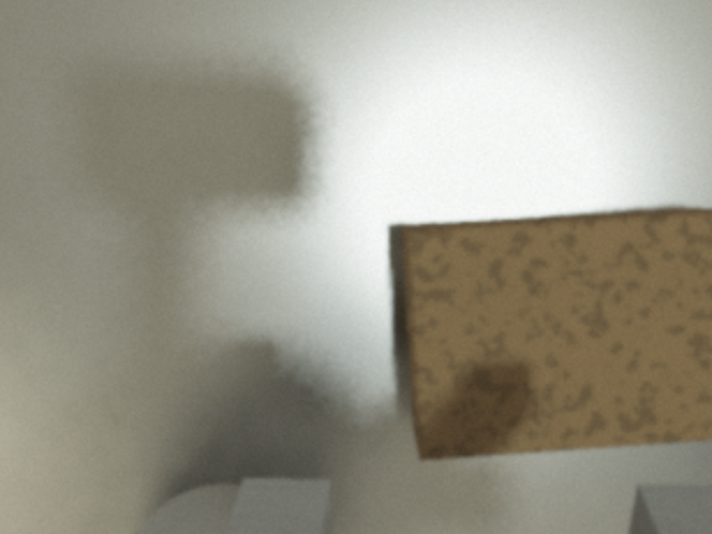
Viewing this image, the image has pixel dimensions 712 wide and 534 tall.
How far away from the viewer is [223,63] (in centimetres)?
17.4

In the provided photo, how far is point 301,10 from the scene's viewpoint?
0.565 feet

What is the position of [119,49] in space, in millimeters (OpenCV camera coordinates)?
(-54, -49, 174)

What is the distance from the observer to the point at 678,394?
157 millimetres

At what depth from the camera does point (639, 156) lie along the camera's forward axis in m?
0.175

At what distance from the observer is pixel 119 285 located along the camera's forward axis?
180mm

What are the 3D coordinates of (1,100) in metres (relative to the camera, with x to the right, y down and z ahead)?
(-0.081, -0.038, 0.175)

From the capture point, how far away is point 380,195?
0.177 metres

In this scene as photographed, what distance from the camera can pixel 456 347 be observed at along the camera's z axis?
0.156 m

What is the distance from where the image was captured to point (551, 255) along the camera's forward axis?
0.503 ft
